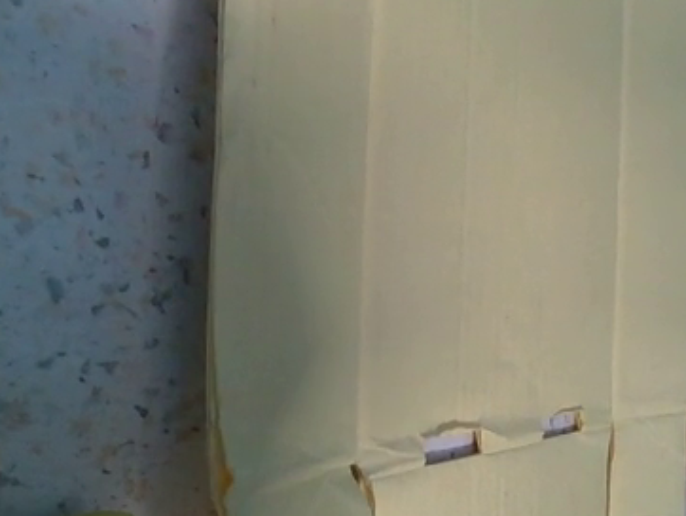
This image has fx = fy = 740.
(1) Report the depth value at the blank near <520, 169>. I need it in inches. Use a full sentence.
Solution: Along the camera's viewing axis, the blank near <520, 169> is 6.7 in out.
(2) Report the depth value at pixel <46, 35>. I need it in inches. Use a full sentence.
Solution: Along the camera's viewing axis, pixel <46, 35> is 3.7 in out.
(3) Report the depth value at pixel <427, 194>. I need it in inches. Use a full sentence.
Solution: Along the camera's viewing axis, pixel <427, 194> is 5.8 in out.
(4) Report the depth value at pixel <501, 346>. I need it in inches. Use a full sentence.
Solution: Along the camera's viewing axis, pixel <501, 346> is 6.5 in out.
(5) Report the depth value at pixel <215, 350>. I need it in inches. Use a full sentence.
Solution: Along the camera's viewing axis, pixel <215, 350> is 4.2 in out.
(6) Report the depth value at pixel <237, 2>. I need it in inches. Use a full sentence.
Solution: Along the camera's viewing axis, pixel <237, 2> is 4.5 in out.
